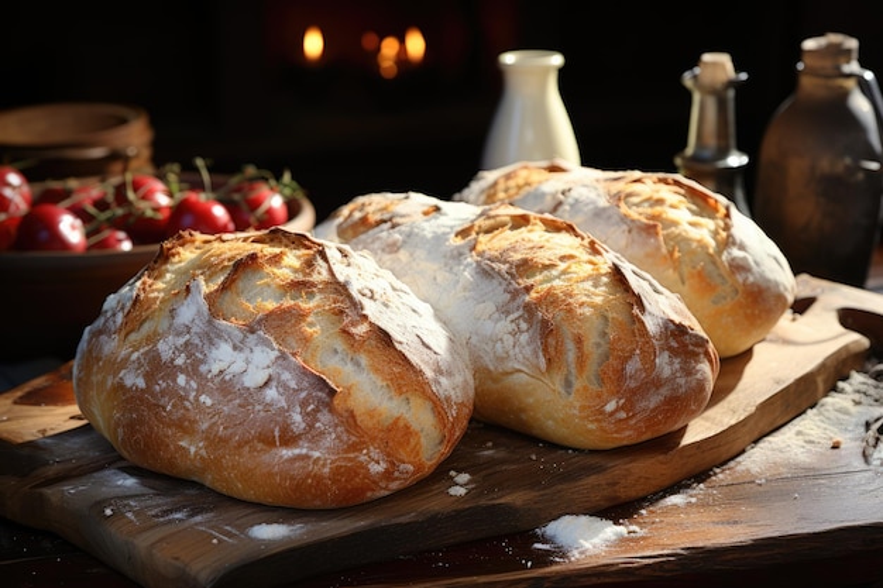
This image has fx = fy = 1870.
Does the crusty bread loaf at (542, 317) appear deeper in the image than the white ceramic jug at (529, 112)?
no
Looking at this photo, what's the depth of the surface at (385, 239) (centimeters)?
101.6 centimeters
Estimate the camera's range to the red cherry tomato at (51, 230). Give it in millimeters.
1122 millimeters
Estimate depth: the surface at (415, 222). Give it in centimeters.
101.9 centimeters
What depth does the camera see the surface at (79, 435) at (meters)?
0.969 meters
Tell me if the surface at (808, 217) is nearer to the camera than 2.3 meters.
yes
